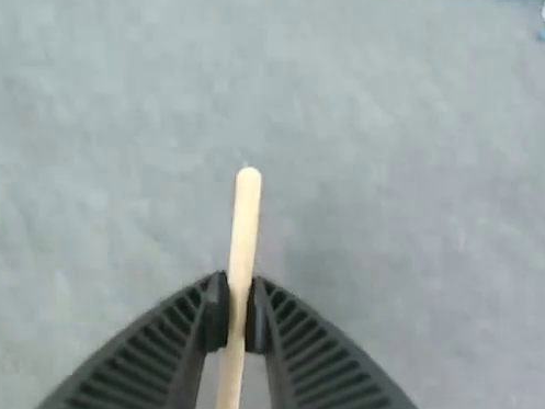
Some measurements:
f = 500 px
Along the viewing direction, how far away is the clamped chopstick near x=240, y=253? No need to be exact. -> 131 millimetres
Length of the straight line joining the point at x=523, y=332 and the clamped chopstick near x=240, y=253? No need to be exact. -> 294 millimetres
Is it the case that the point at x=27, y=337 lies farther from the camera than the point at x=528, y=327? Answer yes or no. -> no
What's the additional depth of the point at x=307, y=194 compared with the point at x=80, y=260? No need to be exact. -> 56 millimetres
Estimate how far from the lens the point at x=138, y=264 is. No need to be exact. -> 306 millimetres
